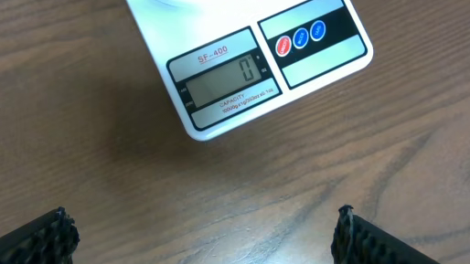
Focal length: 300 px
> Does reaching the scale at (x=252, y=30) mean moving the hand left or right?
That's right.
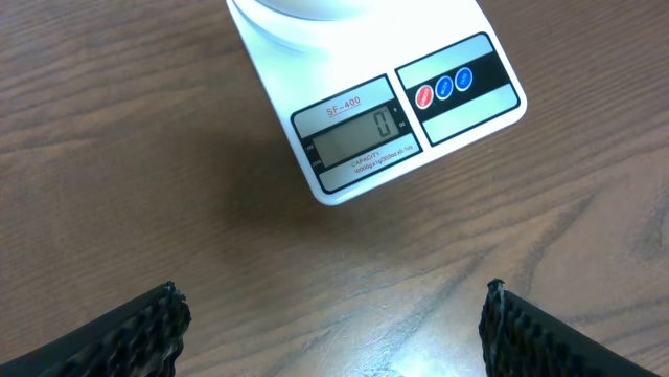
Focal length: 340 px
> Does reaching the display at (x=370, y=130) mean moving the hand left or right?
That's right.
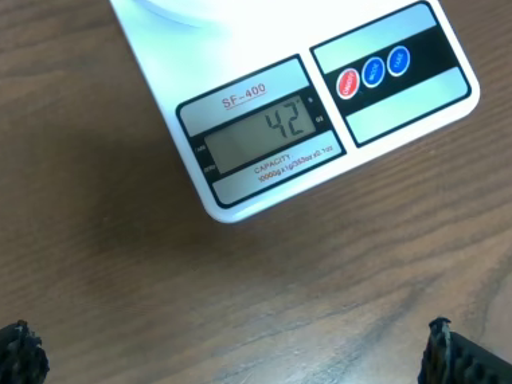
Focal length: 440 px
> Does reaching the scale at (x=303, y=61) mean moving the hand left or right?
That's right.
